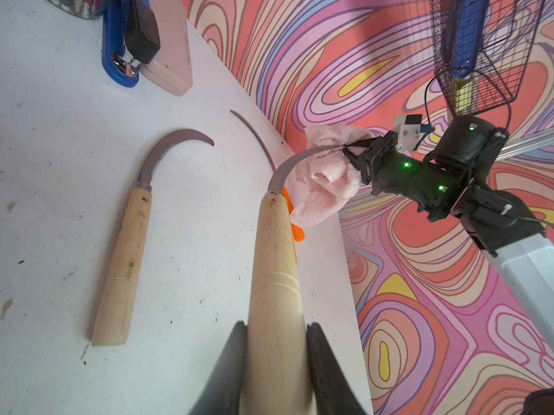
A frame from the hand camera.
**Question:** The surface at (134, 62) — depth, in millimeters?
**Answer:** about 253mm

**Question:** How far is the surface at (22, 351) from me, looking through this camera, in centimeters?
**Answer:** about 14.6cm

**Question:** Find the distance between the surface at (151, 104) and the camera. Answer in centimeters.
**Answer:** about 28.9cm

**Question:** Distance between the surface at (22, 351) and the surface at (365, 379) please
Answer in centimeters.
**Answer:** about 74.4cm

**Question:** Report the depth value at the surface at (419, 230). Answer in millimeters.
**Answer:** about 799mm

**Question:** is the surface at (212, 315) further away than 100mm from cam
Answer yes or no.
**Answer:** yes

